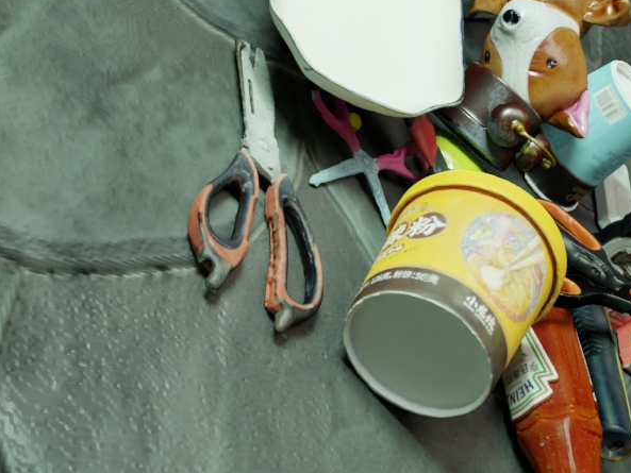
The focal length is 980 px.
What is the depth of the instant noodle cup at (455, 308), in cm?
59.6
